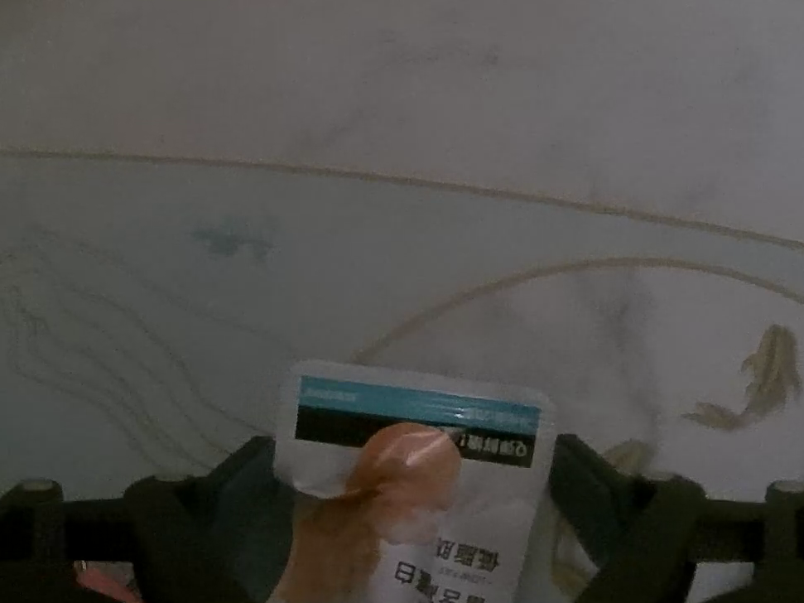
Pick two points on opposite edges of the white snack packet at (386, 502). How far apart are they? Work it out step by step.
Real size ≈ 5.3 cm
Edges: (300, 493), (534, 519)
Size in pixels = √((534 - 300)² + (519 - 493)²) = 235 px
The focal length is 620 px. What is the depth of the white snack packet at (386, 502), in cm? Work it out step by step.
Depth = focal length · real size / size in pixels = 620 · 5.3 / 235 = 14.0 cm
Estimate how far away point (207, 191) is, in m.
0.244
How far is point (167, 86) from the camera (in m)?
0.299
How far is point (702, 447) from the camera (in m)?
0.163
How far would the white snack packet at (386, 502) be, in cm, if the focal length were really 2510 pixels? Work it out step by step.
Depth = focal length · real size / size in pixels = 2510 · 5.3 / 235 = 56.6 cm
